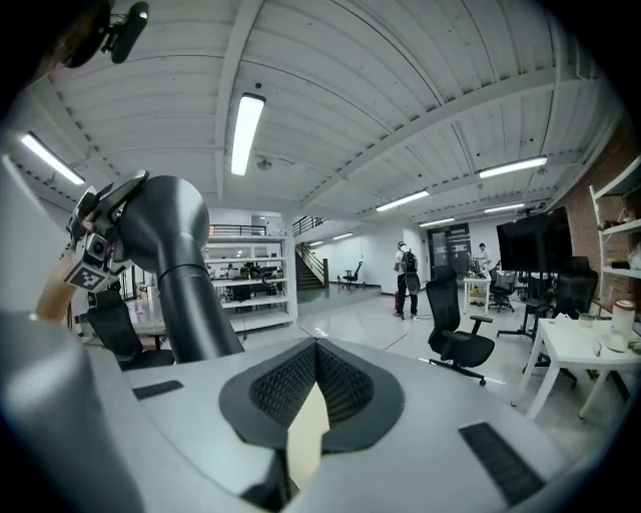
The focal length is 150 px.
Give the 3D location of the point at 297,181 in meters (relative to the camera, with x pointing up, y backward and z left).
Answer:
(1.635, -2.848, 0.367)

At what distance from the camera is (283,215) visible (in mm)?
3662

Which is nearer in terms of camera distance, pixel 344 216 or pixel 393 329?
pixel 393 329

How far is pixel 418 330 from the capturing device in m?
2.337

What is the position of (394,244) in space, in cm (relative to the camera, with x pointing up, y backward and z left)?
(59.9, -474.1, -259.6)

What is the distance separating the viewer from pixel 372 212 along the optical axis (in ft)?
14.574

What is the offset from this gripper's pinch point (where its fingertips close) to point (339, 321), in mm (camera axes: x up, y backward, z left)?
(-1266, -3209, -525)

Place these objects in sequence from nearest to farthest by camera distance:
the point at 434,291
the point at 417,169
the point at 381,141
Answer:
the point at 434,291, the point at 381,141, the point at 417,169

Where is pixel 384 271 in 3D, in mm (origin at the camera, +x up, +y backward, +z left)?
(-282, -5047, -2364)

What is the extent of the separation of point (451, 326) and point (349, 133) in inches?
101.59

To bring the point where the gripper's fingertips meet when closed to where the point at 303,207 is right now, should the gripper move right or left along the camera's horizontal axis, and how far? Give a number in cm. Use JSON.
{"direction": "left", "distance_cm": 30.6}

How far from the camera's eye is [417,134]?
131.8 cm

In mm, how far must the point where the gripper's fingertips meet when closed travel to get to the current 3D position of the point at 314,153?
2606

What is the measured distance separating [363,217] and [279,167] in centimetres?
318.6

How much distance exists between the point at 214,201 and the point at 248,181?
0.968 meters

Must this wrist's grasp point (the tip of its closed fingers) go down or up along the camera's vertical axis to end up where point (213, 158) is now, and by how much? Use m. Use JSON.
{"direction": "up", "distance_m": 1.646}

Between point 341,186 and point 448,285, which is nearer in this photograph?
point 448,285

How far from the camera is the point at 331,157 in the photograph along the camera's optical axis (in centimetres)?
216.9

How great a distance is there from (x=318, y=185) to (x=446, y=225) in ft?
16.515

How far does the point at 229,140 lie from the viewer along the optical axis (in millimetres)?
1497

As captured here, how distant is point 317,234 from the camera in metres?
5.909

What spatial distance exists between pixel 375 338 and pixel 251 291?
272.6 cm

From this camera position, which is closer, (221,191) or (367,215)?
(221,191)

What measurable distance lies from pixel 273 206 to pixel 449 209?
5418 millimetres

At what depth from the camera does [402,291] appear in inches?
119.12

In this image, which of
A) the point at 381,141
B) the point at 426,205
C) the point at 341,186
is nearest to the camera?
the point at 381,141

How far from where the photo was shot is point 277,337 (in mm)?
2658
